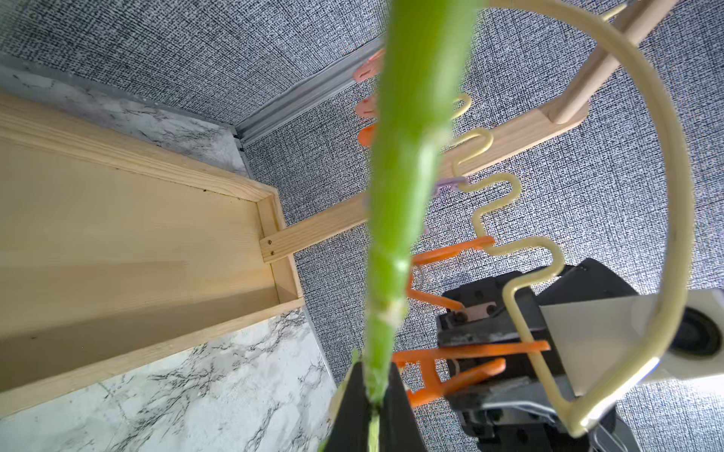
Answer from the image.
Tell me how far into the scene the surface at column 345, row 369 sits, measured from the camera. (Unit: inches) 25.1 in.
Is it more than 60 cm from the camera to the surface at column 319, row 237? Nope.
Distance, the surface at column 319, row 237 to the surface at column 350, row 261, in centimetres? 16.3 cm.
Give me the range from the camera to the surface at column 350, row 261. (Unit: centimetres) 59.8 cm.
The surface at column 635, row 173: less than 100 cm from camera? Yep.
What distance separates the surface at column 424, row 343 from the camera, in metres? 0.583 m.
